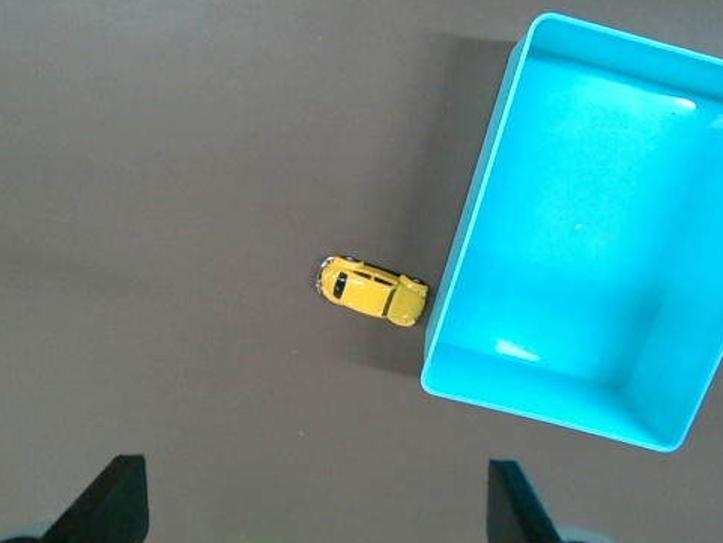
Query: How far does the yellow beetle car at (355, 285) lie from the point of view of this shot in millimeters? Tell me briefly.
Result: Close to 553 mm.
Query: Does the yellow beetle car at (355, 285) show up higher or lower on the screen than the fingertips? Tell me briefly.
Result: The yellow beetle car at (355, 285) is higher in the photo.
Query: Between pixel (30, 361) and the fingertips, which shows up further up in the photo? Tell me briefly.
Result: In the photo, pixel (30, 361) appears further up.
